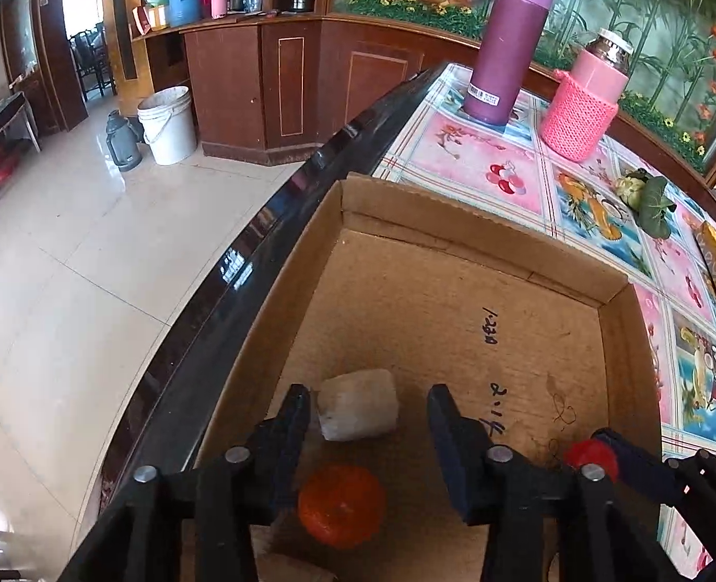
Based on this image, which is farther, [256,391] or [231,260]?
[231,260]

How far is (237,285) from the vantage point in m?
0.174

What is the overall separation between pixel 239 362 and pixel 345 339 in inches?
2.38

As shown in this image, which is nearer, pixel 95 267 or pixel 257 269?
pixel 257 269

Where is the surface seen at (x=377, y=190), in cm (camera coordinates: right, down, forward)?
(1.1, -5.7, 17.5)

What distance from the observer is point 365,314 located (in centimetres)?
16.5

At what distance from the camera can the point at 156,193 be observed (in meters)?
1.300

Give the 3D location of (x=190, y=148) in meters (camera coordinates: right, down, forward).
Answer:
(-0.906, -0.779, 1.443)

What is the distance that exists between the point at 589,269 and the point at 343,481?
186 mm

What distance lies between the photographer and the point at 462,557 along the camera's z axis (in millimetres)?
98

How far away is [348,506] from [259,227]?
0.169 m

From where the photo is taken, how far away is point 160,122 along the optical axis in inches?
47.56

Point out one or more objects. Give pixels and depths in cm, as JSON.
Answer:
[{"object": "orange fruit", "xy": [342, 505], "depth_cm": 9.0}, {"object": "shallow cardboard box", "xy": [481, 228], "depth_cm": 17.4}]

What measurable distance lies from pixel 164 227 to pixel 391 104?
1228mm

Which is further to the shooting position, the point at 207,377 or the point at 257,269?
the point at 257,269

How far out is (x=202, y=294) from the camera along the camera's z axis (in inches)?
6.69

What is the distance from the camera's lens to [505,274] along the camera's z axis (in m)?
0.190

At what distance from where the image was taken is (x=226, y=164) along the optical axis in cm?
143.5
